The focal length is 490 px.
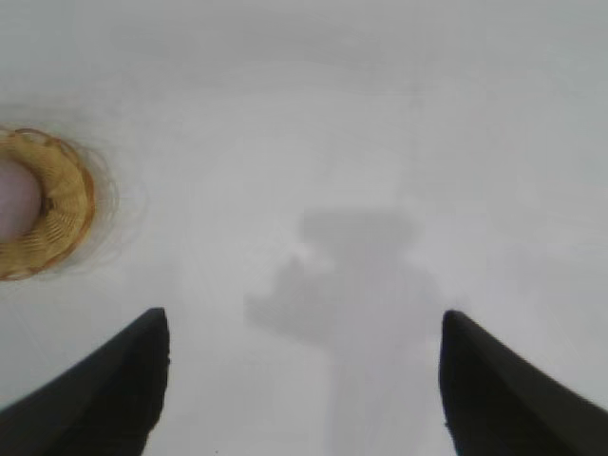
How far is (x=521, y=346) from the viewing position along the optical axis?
1.186 feet

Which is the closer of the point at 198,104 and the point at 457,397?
the point at 457,397

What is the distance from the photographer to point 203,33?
40.5 cm

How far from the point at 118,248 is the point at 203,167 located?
0.311 feet

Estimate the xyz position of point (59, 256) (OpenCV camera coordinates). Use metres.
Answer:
(-0.188, 0.029, 0.373)

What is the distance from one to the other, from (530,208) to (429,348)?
13.0 cm

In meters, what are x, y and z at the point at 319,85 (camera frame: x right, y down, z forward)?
(0.010, -0.106, 0.392)

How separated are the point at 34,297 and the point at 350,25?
336 millimetres

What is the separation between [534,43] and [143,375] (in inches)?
15.18

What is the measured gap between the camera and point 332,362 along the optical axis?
37.2cm

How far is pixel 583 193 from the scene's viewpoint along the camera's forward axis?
14.47 inches

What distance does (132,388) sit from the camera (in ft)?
0.321

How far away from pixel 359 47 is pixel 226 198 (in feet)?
0.528

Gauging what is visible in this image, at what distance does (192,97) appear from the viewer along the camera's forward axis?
0.401 metres

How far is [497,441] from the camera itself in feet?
0.301

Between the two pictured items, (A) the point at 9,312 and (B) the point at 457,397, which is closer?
(B) the point at 457,397

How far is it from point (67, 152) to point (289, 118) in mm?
181

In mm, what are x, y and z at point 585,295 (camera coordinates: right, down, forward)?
(204, 57, 361)

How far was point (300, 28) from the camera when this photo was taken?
0.398 meters

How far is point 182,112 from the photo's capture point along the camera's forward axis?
40.1cm

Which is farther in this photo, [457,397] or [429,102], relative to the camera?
[429,102]
